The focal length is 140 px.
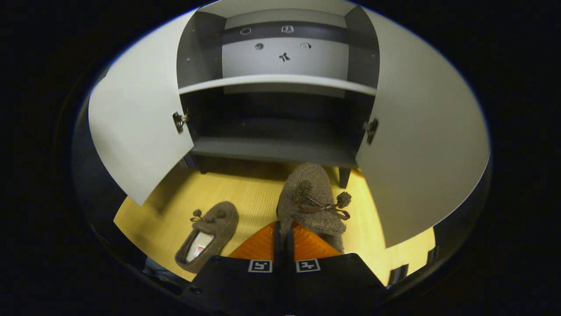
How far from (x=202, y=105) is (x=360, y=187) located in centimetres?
59.4

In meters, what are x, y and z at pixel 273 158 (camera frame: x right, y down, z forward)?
(-0.018, -0.008, 0.334)

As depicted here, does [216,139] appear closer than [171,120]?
No

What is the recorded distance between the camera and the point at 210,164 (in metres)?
0.483

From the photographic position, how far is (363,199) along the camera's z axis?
36.3cm

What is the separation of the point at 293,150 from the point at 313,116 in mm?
268

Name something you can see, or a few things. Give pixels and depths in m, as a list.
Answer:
- dark bottom shelf (271, 151): 0.347 m
- floor (245, 193): 0.384 m

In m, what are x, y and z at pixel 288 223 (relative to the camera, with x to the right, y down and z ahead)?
(0.007, 0.072, 0.131)

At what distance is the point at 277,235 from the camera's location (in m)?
0.109

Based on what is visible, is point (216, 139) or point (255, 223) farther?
point (216, 139)

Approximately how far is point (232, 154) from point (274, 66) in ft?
1.300

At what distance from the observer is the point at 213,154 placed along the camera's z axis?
0.344m

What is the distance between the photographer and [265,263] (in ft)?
0.207

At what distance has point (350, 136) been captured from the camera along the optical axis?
0.365 meters

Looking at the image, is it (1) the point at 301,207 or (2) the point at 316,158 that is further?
(2) the point at 316,158

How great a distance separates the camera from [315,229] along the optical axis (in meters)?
0.129

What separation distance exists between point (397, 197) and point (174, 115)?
496mm

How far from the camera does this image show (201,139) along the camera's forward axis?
0.390 m
